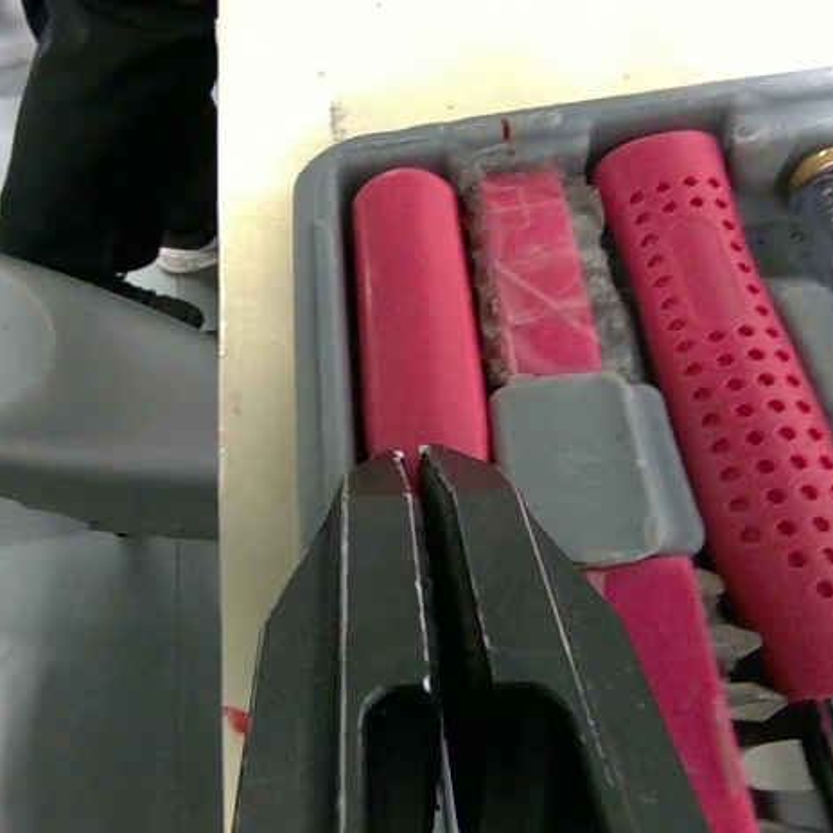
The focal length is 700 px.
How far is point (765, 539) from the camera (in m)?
0.098
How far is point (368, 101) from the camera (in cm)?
17.0
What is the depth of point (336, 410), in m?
0.117
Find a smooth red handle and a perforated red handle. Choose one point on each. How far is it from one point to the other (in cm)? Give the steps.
Smooth red handle: pixel (420, 367), depth ≈ 11.2 cm
Perforated red handle: pixel (792, 546), depth ≈ 9.7 cm
Offset across the image ≈ 5.7 cm
Depth offset = 11.2 - 9.7 = 1.5 cm
Straight-line distance = sqrt(offset across the image^2 + depth offset^2) = sqrt(5.7^2 + 1.5^2) = 5.9 cm
